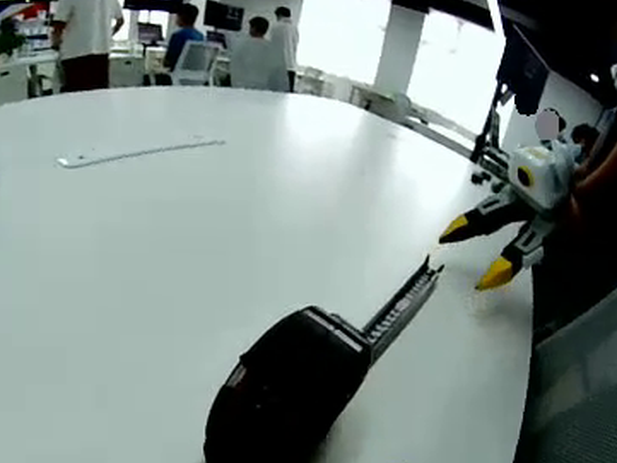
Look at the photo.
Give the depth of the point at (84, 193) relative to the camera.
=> Maybe 35.5 centimeters.
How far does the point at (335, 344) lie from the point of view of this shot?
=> It's about 14.4 centimeters away.
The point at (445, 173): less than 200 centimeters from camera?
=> yes
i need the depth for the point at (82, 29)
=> Roughly 196.8 centimeters.
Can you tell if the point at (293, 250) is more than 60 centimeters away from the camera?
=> no
